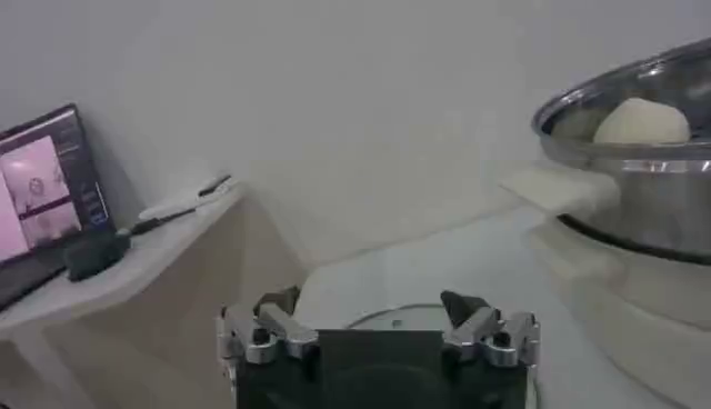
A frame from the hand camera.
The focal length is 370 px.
Query: Please give distance of the steamer at pixel (632, 167) from the point at (417, 77). Report lengths in mm. Return JSON.
Result: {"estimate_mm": 423}
Query: Which lies at the greater depth: the steamer at pixel (632, 167) or the point at (417, 77)? Return JSON.
Result: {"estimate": "point at (417, 77)"}
Query: What's the distance from my viewpoint to the point at (647, 357)? Report lengths in mm. Return JSON.
Result: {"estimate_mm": 275}
Query: Can you tell if the point at (437, 118) is more than 1000 millimeters away from the camera? Return JSON.
Result: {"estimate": false}
Query: What's the camera depth reading for the point at (122, 191)? Report lengths in mm. Return JSON.
Result: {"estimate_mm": 707}
